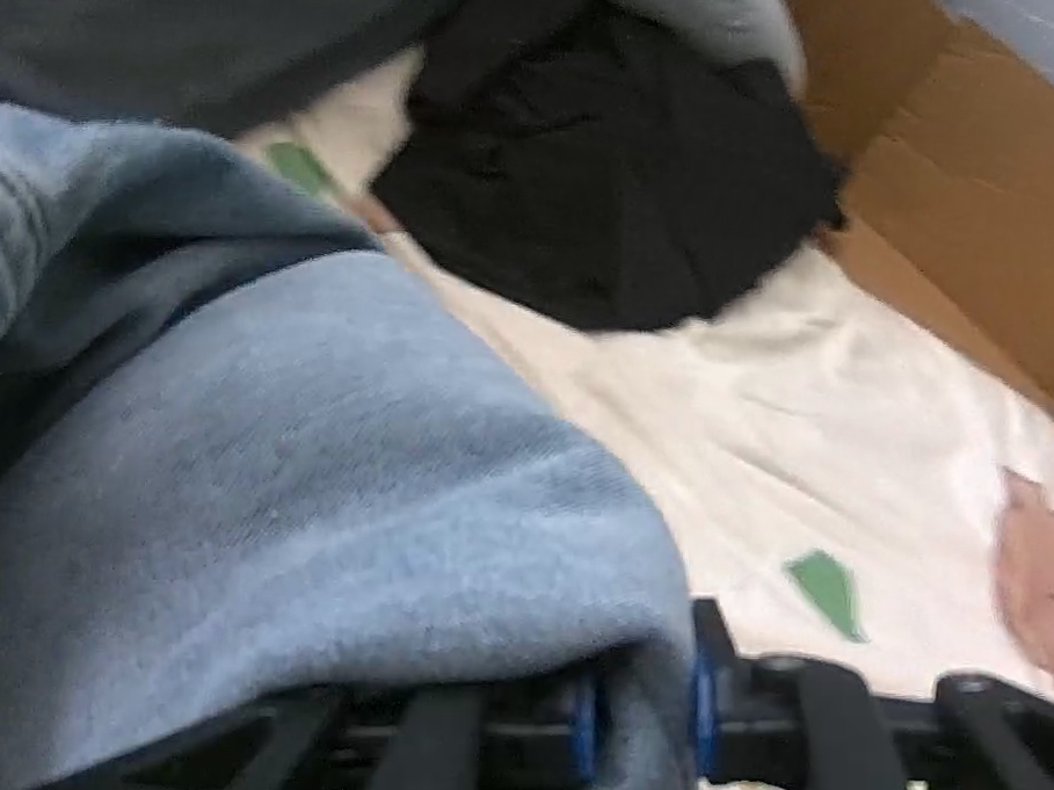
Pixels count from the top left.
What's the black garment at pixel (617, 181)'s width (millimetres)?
About 242mm
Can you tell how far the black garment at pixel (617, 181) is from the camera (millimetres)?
About 479mm
